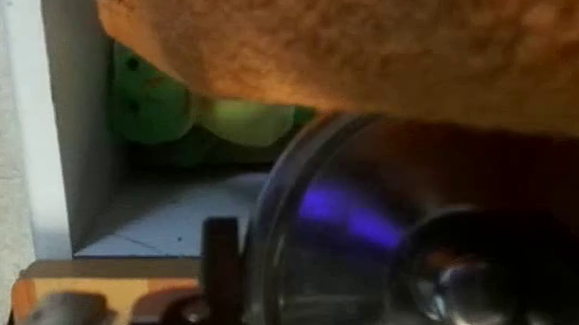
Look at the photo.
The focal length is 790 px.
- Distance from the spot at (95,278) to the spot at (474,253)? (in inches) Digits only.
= 4.0
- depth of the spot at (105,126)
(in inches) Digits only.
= 9.7
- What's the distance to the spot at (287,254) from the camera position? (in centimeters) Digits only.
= 15.9
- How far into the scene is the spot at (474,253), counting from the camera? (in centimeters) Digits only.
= 15.6
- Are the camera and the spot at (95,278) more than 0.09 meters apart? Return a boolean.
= True
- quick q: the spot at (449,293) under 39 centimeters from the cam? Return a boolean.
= True
